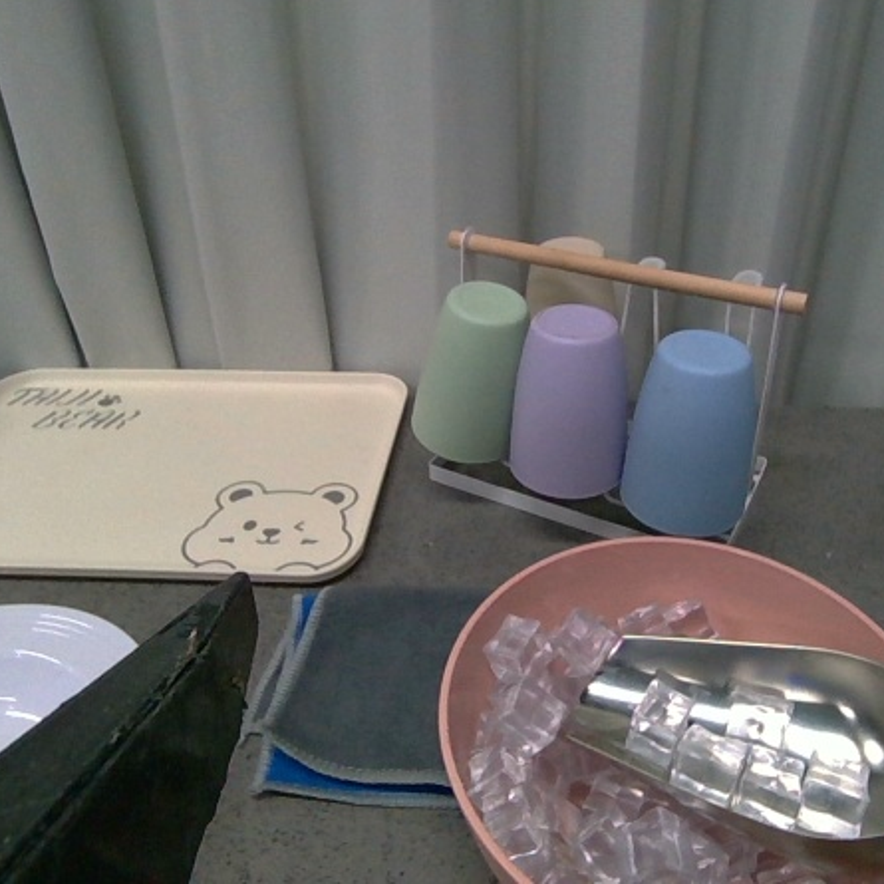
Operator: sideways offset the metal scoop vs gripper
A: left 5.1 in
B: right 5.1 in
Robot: B: right 5.1 in
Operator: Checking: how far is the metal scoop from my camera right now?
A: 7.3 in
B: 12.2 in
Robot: B: 12.2 in
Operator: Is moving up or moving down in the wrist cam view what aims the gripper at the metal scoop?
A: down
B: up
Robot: A: down
